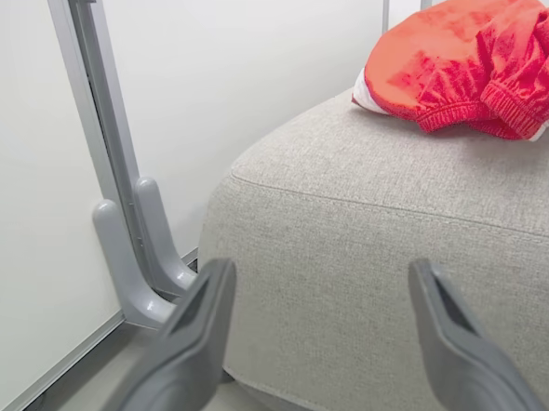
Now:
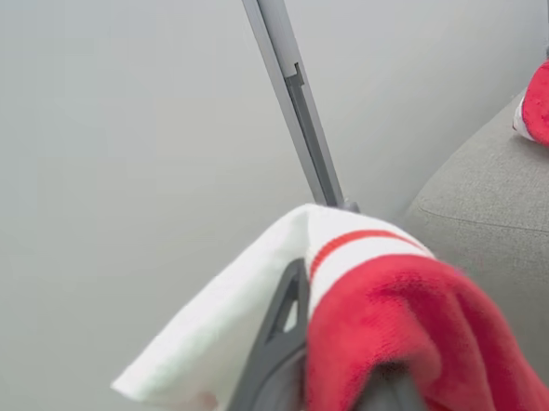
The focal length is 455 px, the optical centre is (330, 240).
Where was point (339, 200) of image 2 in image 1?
[132, 176]
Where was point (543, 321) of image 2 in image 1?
[375, 325]
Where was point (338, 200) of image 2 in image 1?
[131, 176]
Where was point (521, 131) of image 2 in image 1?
[362, 100]
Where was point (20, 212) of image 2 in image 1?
out of view
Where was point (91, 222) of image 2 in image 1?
out of view
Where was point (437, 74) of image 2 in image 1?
[271, 59]
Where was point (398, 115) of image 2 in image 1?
[221, 89]
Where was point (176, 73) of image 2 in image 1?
out of view
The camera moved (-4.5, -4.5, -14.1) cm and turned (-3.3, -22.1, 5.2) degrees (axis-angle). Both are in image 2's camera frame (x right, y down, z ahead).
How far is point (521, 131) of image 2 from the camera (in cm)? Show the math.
Same point in image 1: (362, 100)
Lens distortion: small
Corrected for the turn = (362, 100) rotated by (3.3, 22.1, -5.2) degrees = (539, 43)
Shift in y = 43 − 131 = -88 px
Pixels from centre = 43 − 240 = -197 px
Depth = (focal length × move down − pixels from centre × move ahead) ÷ shift = (455 × (-4.5) − (-197) × (-14.1)) ÷ (-88) = (-2047.5 − 2777.7) ÷ (-88) = -4825.2 ÷ (-88) = 54.8 cm
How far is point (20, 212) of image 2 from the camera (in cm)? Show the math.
Same point in image 1: out of view, so can't triangulate
Depth ≈ 45.2 cm
